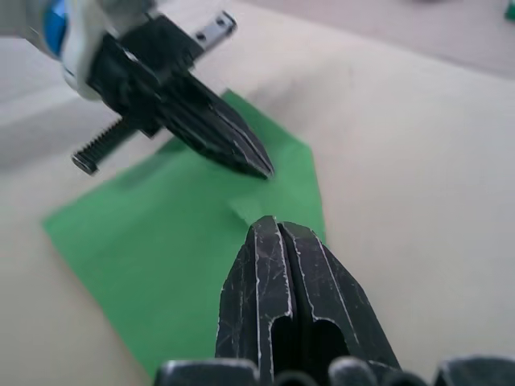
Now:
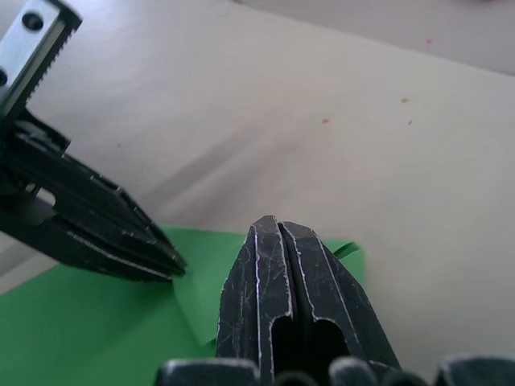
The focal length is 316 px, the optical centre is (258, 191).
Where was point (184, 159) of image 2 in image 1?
hidden
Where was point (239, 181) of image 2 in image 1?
hidden
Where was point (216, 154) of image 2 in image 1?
hidden
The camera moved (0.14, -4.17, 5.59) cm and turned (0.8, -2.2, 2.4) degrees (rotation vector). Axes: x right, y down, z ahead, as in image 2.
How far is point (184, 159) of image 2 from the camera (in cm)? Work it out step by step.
In image 1: hidden, so can't triangulate
Estimated depth: about 19.6 cm
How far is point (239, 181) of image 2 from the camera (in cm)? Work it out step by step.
In image 1: hidden, so can't triangulate
Estimated depth: about 17.8 cm
